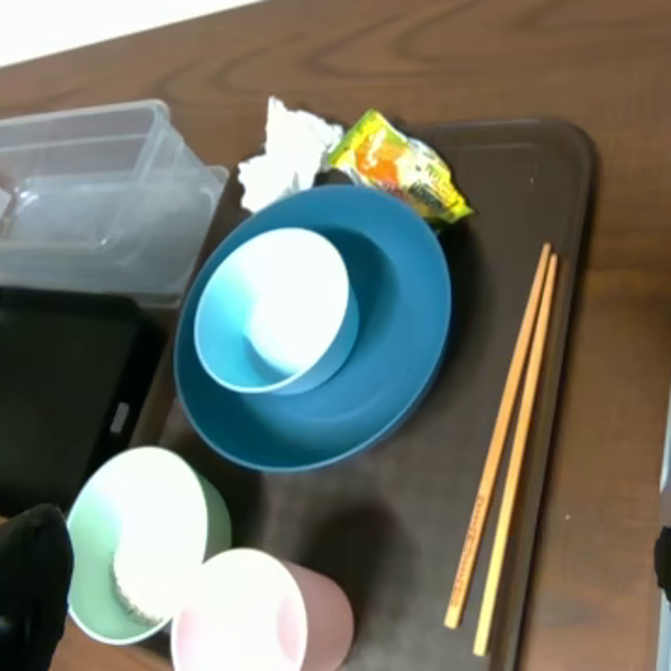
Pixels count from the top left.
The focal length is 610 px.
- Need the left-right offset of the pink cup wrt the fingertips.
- 0.047 m to the left
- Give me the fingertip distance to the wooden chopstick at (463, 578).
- ~0.266 m
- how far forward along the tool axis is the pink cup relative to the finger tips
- ~0.141 m
